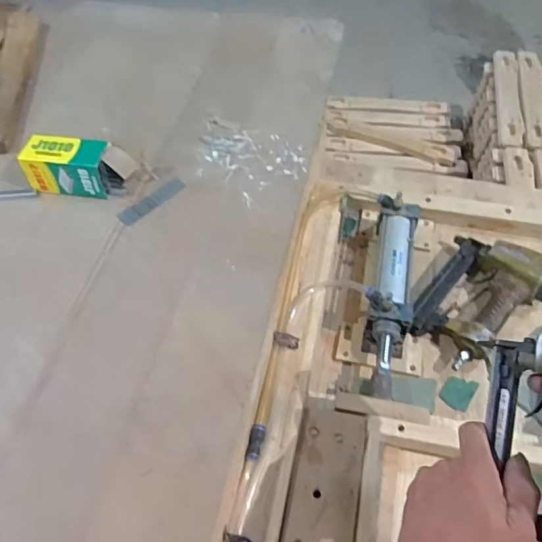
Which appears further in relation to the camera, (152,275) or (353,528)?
(152,275)

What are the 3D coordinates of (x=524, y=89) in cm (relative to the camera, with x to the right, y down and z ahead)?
(83.0, -59.5, 159.9)

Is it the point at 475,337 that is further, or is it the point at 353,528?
the point at 475,337

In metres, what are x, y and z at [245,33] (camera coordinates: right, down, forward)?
(-0.048, -0.455, 0.934)

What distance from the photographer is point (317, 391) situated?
2.273 feet

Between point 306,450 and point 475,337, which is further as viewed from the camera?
point 475,337

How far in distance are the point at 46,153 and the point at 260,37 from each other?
18.38 inches

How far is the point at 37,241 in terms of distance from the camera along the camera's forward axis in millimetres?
671

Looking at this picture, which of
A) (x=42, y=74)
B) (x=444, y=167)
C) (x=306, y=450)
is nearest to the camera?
(x=306, y=450)

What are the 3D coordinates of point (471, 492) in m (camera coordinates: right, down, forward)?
(0.152, 0.168, 0.369)

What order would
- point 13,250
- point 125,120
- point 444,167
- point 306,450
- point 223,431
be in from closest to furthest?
1. point 223,431
2. point 306,450
3. point 13,250
4. point 125,120
5. point 444,167

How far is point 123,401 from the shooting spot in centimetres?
53.4

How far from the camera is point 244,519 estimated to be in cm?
52.9

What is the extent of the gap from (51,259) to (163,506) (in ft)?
1.167

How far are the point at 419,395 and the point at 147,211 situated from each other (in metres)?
0.468

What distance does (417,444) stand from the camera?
593 mm

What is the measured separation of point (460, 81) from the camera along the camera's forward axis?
237.9 centimetres

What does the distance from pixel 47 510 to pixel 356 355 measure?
0.435m

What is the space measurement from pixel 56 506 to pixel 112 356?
162 mm

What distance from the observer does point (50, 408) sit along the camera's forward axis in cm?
53.4

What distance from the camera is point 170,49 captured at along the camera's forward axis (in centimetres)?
90.0

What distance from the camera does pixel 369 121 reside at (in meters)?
1.775

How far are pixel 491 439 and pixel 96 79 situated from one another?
2.726 feet
